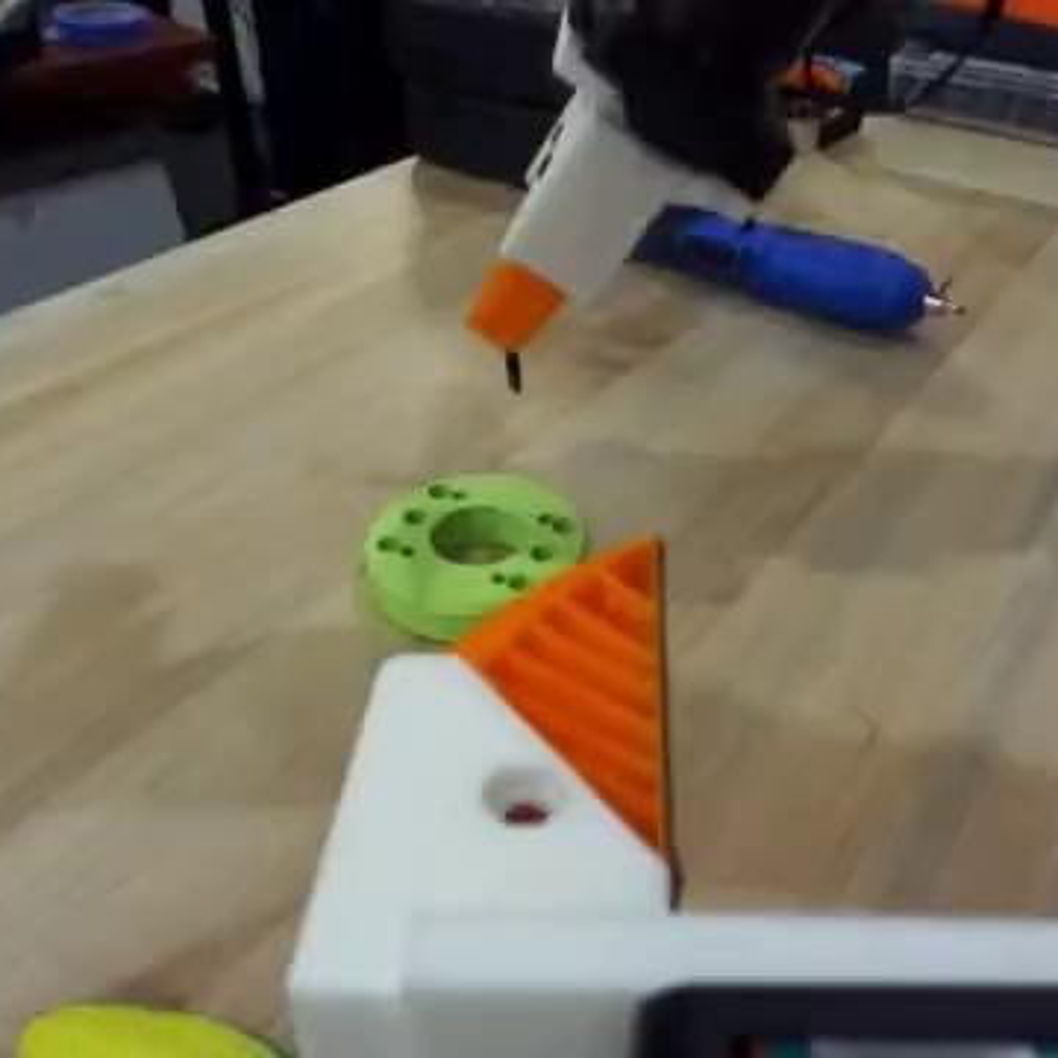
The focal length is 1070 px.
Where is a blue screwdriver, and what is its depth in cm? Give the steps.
Position in the image: (836, 280)
Endpoints: (790, 307), (812, 233)
Apparent size = sqrt((812 - 790)^2 + (307 - 233)^2) = 77 px
True size: about 4.4 cm
Depth = focal length * true size / apparent size = 1070 * 4.4 / 77 = 61.1 cm
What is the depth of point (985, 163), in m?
0.820
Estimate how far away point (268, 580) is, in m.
0.435
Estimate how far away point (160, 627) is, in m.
0.410
